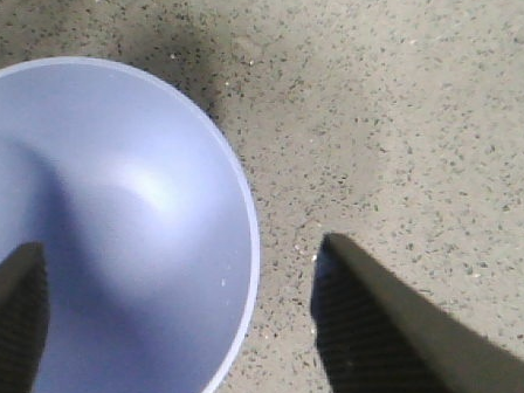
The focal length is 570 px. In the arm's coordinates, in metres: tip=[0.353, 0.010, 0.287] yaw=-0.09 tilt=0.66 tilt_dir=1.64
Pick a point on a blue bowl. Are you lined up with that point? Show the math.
Blue bowl: pixel (81, 157)
Spot straight below the gripper: (227, 288)
Offset right in the image ≈ -0.064 m
Offset up in the image ≈ 0.061 m
Image right, in the arm's axes = (cos(yaw), sin(yaw)) = (cos(-0.09), sin(-0.09)) = (0.996, -0.090)
Image up, in the arm's axes = (-sin(yaw), cos(yaw)) = (0.090, 0.996)
Move = offset right × image right + offset up × image up = -0.064 × (0.996, -0.090) + 0.061 × (0.090, 0.996) = (-0.058, 0.067) m
New position = tip + move = (0.353, 0.010) + (-0.058, 0.067) = (0.295, 0.077) m
Distance to move = √((-0.058)² + 0.067²) = 0.089 m
Lined up (within 0.02 m)? 0.089 ≥ 0.02, so no
